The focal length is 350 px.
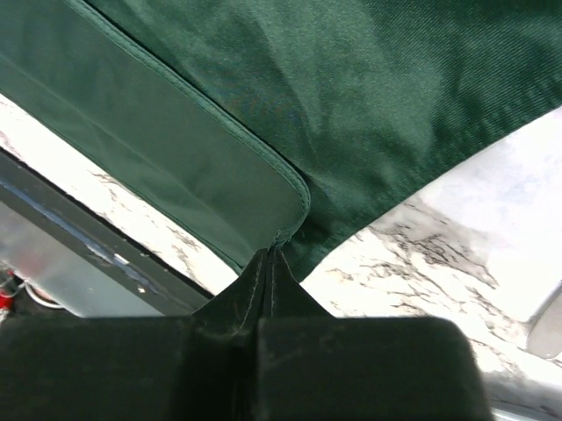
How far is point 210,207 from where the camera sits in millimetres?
208

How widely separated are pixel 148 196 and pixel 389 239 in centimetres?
16.1

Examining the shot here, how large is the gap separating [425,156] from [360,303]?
0.115 metres

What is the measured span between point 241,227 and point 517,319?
149mm

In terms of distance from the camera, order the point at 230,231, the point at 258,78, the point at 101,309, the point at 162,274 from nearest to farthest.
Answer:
the point at 258,78 → the point at 230,231 → the point at 162,274 → the point at 101,309

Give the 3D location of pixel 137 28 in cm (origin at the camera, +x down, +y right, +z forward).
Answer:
(-7.7, -6.1, 14.2)

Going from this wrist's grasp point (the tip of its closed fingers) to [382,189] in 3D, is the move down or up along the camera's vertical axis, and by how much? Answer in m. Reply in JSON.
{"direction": "up", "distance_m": 0.029}

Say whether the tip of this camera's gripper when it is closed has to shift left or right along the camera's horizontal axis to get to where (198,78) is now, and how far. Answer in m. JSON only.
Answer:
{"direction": "left", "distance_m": 0.030}

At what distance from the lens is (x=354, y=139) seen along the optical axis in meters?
0.131

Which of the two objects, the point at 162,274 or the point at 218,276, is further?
the point at 162,274

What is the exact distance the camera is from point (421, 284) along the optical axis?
0.567ft

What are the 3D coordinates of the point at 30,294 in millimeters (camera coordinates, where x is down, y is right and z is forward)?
(202, -623, 838)

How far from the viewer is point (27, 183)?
333mm

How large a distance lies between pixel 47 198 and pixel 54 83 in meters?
0.190

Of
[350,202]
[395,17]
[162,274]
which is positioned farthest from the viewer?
[162,274]

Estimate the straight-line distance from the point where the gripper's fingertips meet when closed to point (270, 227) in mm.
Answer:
47

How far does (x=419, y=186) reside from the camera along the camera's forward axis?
0.132 metres

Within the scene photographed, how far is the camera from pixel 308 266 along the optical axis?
0.637 feet

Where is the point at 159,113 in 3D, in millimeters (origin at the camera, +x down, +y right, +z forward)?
(-49, -61, 170)

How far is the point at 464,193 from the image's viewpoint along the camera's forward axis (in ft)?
0.415

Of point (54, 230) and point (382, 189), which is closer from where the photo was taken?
point (382, 189)

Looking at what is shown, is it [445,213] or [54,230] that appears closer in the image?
[445,213]

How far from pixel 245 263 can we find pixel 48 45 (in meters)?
0.165

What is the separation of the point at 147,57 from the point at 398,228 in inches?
5.26

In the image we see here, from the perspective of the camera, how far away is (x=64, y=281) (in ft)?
1.847

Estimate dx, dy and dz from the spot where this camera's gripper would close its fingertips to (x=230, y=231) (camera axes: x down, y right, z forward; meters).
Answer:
(-0.007, -0.027, 0.069)

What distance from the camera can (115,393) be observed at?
0.030 m
